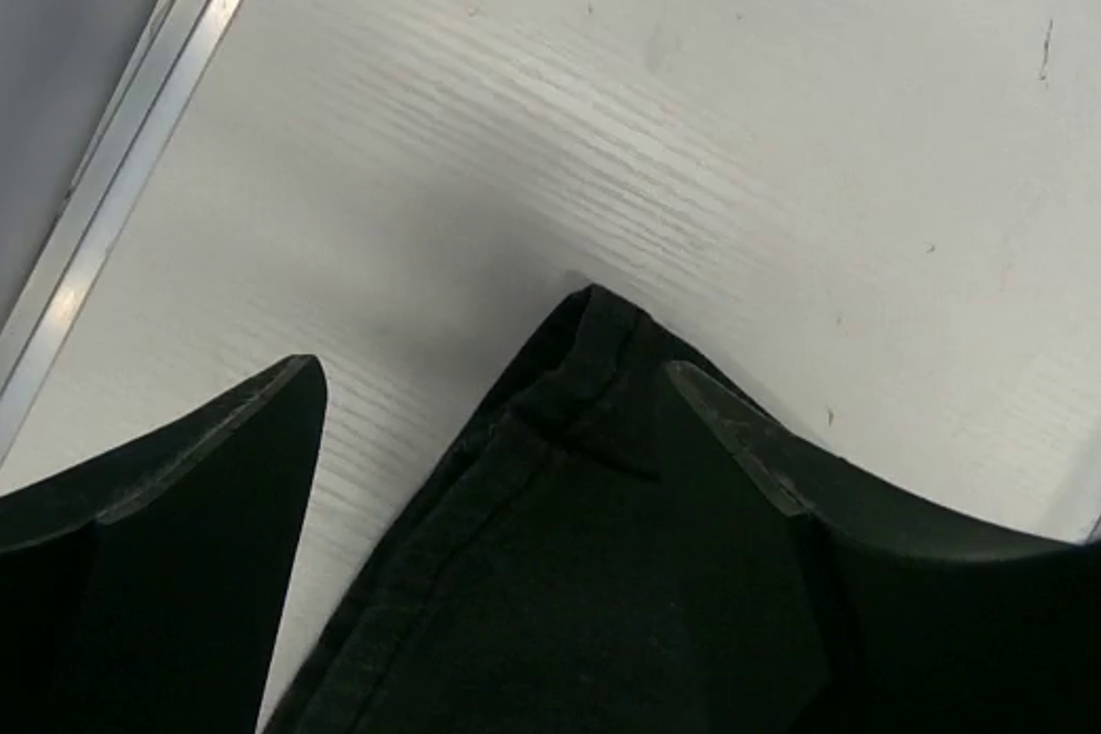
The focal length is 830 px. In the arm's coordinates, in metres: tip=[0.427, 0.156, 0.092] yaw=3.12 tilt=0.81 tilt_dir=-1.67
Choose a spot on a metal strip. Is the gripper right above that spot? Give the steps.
Metal strip: at (140, 123)
Going straight down, the gripper lands at: (477, 324)
Offset right in the image ≈ -0.088 m
Offset up in the image ≈ 0.053 m
Image right, in the arm's axes = (cos(yaw), sin(yaw)) = (cos(3.12), sin(3.12)) = (-1.000, 0.022)
Image up, in the arm's axes = (-sin(yaw), cos(yaw)) = (-0.022, -1.000)
Move = offset right × image right + offset up × image up = -0.088 × (-1.000, 0.022) + 0.053 × (-0.022, -1.000) = (0.087, -0.055) m
New position = tip + move = (0.427, 0.156) + (0.087, -0.055) = (0.514, 0.101) m
Distance to move = √(0.087² + (-0.055)²) = 0.103 m
Lined up (within 0.02 m)? 0.103 ≥ 0.02, so no
